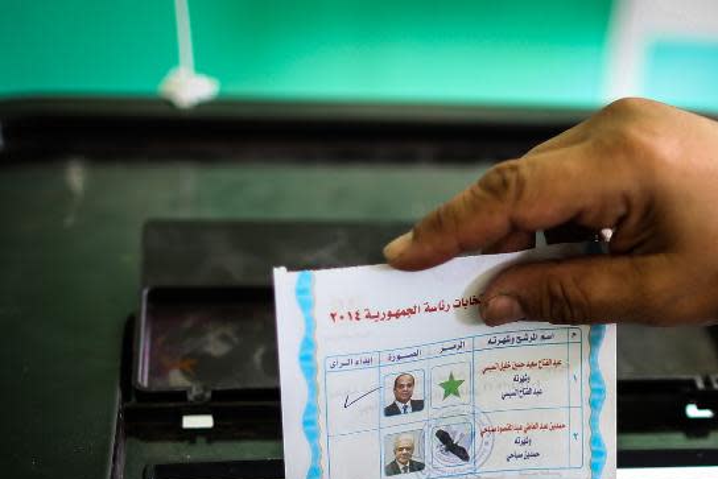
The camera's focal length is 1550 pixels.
Input: Tell me the distance from the viewpoint to the ballot paper at 436,385. [cm] Answer in JSON.
Output: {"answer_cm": 59.1}
